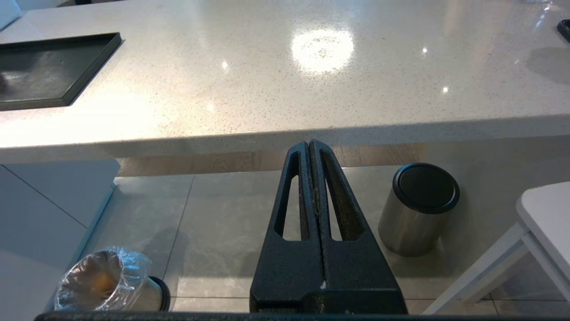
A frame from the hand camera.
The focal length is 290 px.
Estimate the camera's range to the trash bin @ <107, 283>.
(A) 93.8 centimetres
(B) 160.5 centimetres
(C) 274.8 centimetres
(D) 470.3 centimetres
A

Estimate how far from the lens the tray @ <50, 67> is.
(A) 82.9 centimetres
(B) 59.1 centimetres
B

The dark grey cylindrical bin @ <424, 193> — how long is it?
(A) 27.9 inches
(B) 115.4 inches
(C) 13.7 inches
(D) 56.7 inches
C

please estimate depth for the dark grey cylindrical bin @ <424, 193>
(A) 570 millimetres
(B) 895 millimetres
B

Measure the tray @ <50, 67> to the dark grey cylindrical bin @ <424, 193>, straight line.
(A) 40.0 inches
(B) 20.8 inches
A

